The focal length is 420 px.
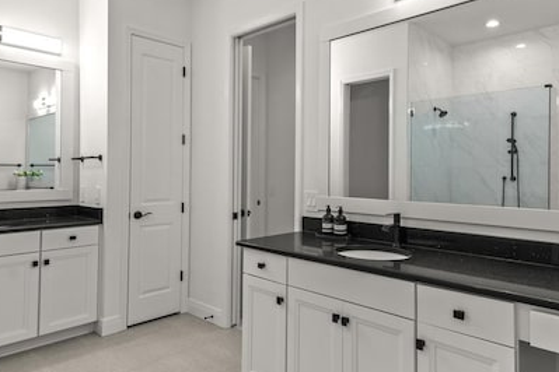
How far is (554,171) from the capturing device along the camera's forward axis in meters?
1.57

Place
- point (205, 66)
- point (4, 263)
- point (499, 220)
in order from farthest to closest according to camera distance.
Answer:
point (205, 66)
point (4, 263)
point (499, 220)

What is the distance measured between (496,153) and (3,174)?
11.5 ft

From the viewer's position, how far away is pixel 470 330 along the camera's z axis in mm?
1360

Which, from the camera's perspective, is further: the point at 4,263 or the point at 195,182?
the point at 195,182

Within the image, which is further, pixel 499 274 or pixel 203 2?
pixel 203 2

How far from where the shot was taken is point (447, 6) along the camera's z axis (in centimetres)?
190

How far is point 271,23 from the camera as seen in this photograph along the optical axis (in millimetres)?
3031

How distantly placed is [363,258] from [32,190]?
2.85 meters

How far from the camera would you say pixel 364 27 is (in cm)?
229

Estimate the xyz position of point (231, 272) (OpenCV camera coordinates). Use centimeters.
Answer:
(-36, 68, 344)

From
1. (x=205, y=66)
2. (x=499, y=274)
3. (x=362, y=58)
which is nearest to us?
(x=499, y=274)

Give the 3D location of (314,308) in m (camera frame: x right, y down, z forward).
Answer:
(0.17, 0.56, 1.93)

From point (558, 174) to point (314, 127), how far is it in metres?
1.47

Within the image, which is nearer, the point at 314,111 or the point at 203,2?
the point at 314,111

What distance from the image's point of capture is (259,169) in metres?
4.29

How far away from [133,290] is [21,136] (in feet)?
4.90

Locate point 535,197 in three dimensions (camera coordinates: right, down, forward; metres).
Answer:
(1.08, 0.05, 1.63)

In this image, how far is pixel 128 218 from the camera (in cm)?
357

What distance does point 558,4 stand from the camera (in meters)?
1.53

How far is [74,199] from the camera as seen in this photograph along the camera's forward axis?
12.6ft

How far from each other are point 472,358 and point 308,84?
1.90 meters

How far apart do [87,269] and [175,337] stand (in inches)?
33.7
